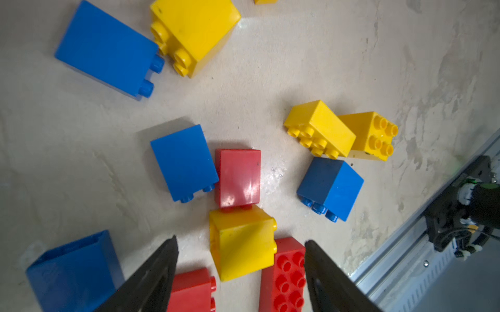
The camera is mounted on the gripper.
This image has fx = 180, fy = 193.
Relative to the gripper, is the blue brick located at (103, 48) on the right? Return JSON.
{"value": false}
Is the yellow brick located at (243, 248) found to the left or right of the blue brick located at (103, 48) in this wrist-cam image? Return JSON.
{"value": "right"}
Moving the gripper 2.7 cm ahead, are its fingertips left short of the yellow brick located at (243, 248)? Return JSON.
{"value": false}
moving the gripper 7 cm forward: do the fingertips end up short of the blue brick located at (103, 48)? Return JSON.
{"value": false}
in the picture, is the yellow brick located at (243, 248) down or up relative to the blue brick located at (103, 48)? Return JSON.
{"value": "down"}
